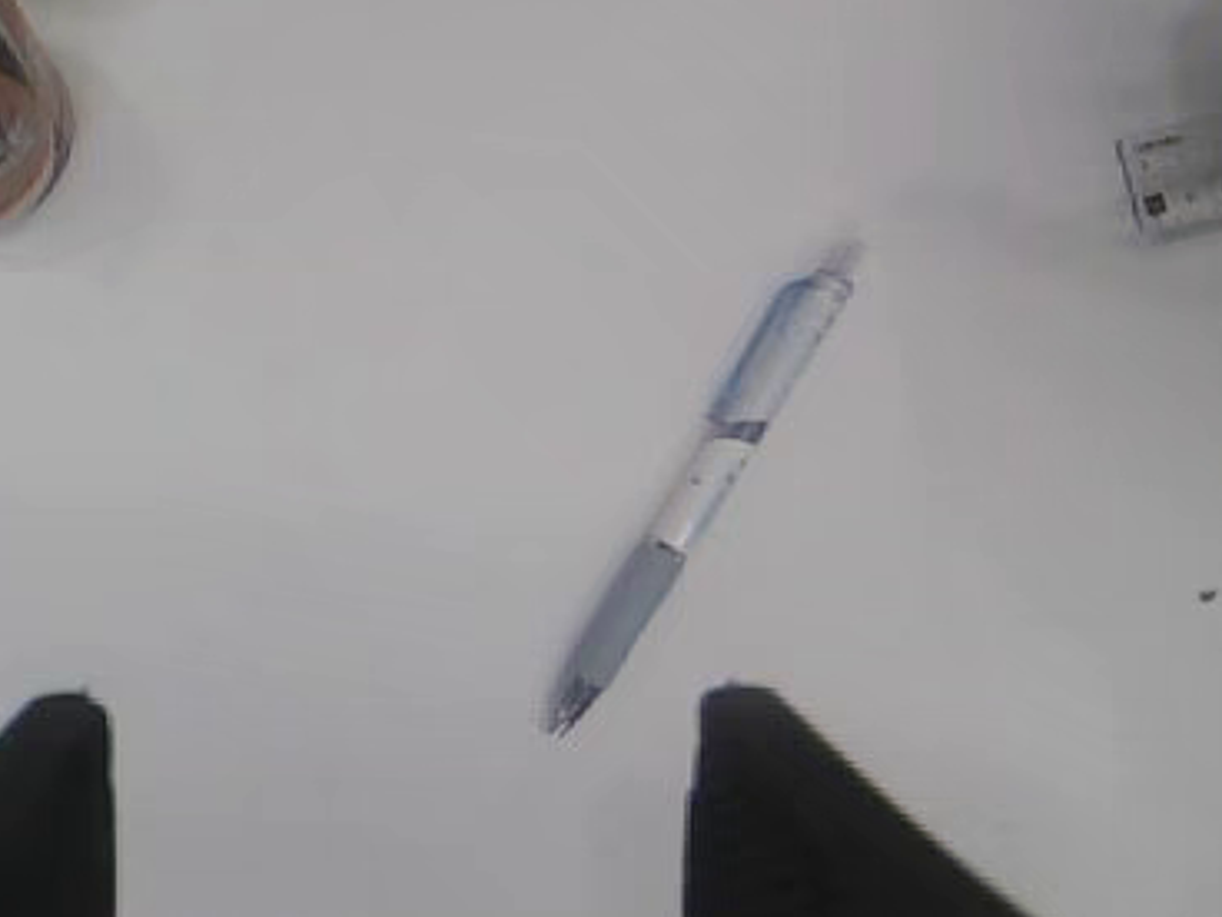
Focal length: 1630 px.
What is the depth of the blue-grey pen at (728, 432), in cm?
42.4
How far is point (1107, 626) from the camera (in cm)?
42.2
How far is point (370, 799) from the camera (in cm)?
41.5
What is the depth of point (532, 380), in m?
0.426
